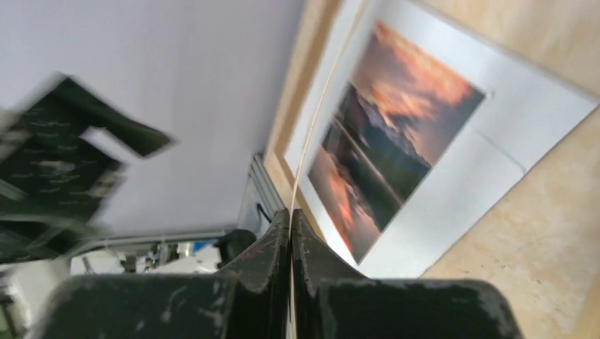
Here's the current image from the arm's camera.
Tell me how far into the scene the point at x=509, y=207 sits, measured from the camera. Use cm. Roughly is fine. Roughly 28 cm.
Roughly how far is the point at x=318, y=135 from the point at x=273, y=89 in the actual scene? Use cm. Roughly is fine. Roughly 25 cm.
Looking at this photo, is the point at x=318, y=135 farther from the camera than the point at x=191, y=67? No.
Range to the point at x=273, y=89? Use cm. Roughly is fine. Roughly 75 cm.
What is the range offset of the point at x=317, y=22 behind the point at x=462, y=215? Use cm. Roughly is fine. Roughly 25 cm.
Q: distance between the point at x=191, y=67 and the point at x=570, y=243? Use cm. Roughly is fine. Roughly 67 cm.
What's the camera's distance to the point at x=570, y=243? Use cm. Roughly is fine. Roughly 24 cm.
